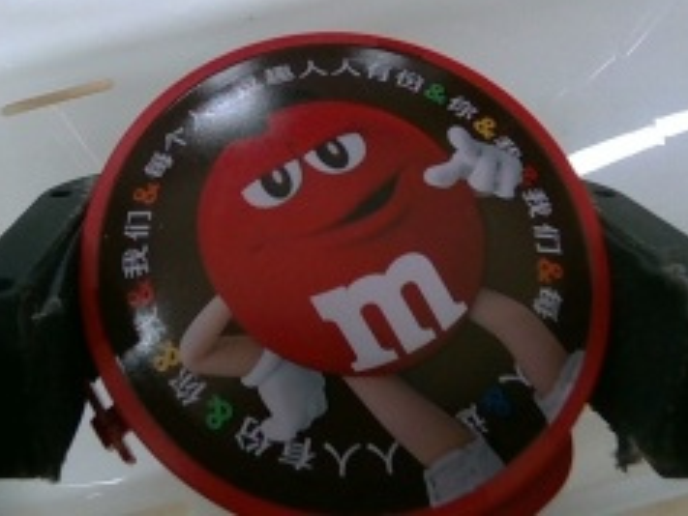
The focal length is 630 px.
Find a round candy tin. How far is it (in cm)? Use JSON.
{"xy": [346, 302], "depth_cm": 7.5}
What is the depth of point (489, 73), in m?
0.197
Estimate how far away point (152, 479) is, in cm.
18.1
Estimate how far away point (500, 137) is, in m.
0.085
